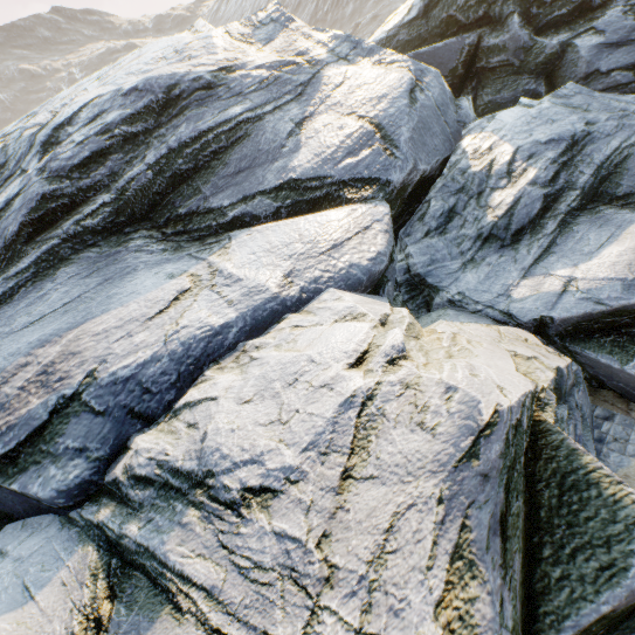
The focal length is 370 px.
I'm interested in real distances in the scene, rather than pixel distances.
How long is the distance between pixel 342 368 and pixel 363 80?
8.60 metres

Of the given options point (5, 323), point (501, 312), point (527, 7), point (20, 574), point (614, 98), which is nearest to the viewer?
point (20, 574)

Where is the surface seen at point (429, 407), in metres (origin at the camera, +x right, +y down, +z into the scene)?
(0.92, 0.74, 3.14)

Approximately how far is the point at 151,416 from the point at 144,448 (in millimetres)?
796

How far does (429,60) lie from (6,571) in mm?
16245

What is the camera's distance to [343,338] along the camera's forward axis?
4133 millimetres

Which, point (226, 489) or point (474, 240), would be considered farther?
point (474, 240)

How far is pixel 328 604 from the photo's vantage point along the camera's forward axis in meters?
2.55

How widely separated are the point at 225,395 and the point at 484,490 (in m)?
2.78

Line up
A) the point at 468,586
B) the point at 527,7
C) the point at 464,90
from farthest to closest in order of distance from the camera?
the point at 464,90 → the point at 527,7 → the point at 468,586

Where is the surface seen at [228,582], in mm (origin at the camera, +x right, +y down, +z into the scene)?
(-703, 2082, 2987)

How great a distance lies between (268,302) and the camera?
218 inches

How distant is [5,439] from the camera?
4.84 meters

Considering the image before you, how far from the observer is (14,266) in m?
8.20

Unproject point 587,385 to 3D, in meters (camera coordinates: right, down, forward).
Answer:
(4.71, 1.18, 6.76)

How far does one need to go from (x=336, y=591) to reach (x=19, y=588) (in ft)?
13.5

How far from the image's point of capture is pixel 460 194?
839 centimetres

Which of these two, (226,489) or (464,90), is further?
(464,90)

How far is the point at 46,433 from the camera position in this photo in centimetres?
500

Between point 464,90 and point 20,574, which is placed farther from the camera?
point 464,90

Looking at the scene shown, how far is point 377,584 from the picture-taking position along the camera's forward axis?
2.51 m

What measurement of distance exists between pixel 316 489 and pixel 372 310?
225cm

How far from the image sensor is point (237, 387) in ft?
14.3
